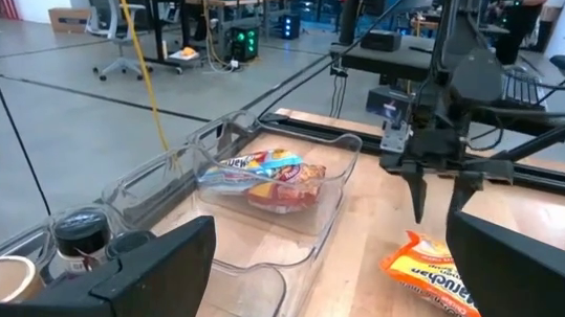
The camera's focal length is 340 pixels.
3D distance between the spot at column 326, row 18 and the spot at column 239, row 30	1.77 meters
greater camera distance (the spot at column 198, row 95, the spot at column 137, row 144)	The spot at column 198, row 95
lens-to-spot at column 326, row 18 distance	5.80 meters
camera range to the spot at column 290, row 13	5.76 meters
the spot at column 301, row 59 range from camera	5.22 meters
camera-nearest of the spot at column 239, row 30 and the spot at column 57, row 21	The spot at column 239, row 30
